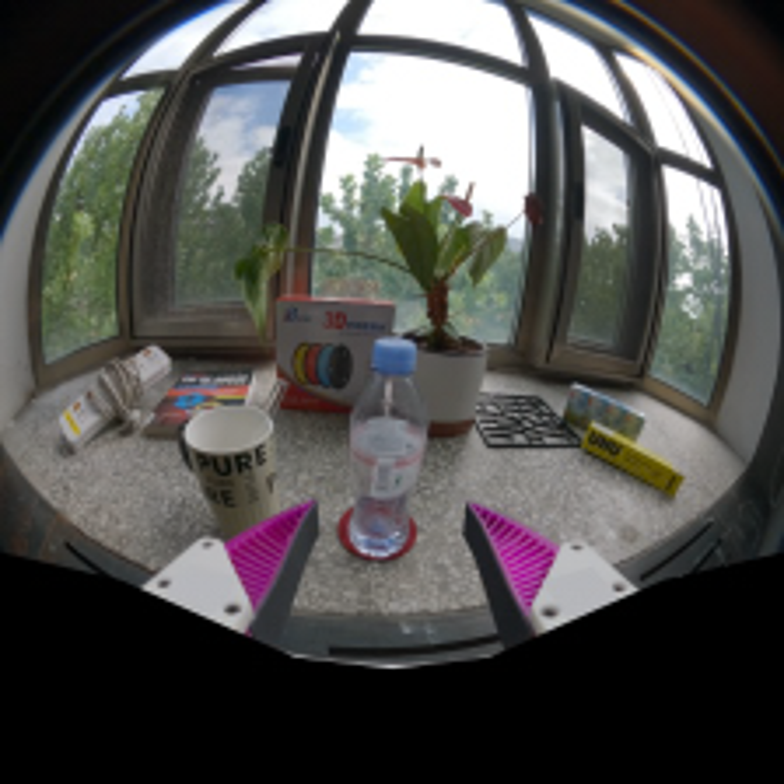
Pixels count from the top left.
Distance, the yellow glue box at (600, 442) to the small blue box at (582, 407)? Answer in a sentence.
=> The distance of the yellow glue box at (600, 442) from the small blue box at (582, 407) is about 12.8 centimeters.
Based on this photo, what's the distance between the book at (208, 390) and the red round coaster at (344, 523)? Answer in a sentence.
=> From the book at (208, 390) to the red round coaster at (344, 523) it is 42.2 centimeters.
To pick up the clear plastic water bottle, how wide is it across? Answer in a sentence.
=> To grasp the clear plastic water bottle, the gripper must open about 5.8 centimeters.
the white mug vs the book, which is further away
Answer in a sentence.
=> Between the white mug and the book, the one lying at greater depth is the book.
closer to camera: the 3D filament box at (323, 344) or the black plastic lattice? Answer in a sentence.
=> In the comparison between the 3D filament box at (323, 344) and the black plastic lattice, the closer to the camera is the 3D filament box.
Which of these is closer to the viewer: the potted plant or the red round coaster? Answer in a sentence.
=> Comparing the potted plant with the red round coaster, the nearer to the camera is the red round coaster.
